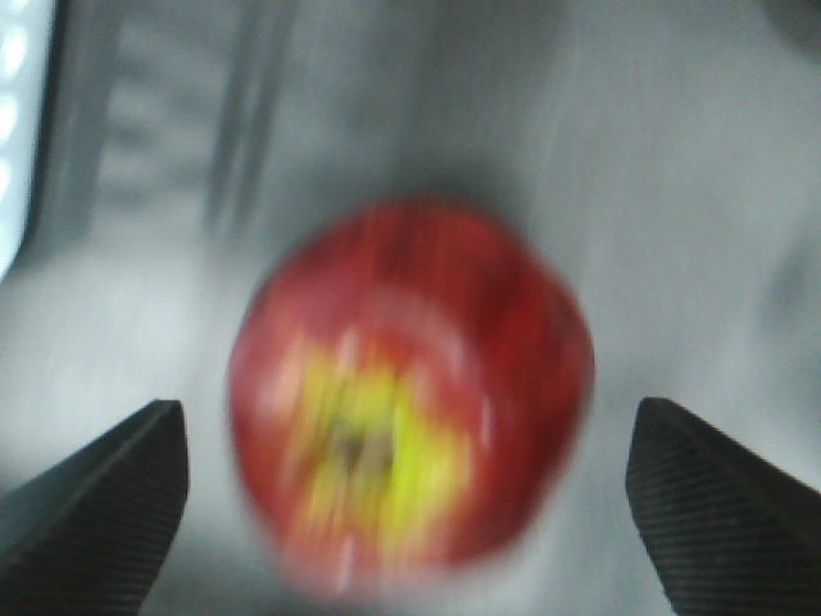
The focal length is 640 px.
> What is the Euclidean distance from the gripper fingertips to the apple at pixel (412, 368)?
1.6 centimeters
